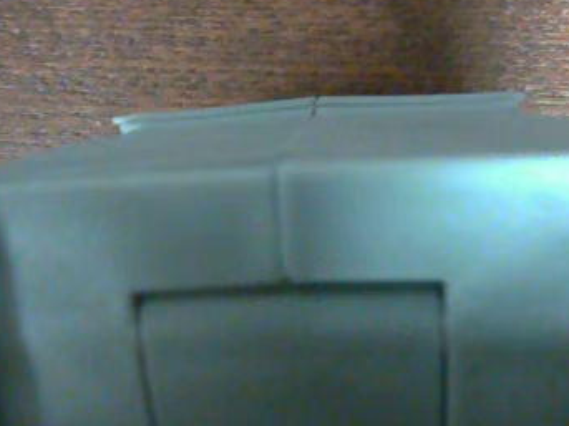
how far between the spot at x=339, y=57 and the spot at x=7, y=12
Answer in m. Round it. 0.06 meters
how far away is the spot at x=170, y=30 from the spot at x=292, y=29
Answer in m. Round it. 0.02 meters
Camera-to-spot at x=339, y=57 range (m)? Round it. 0.09 meters
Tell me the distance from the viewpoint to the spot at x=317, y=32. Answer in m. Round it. 0.09 meters
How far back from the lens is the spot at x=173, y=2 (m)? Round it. 0.09 meters
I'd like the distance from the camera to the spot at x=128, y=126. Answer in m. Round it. 0.09 meters
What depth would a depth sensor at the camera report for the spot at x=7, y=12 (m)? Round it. 0.09 meters
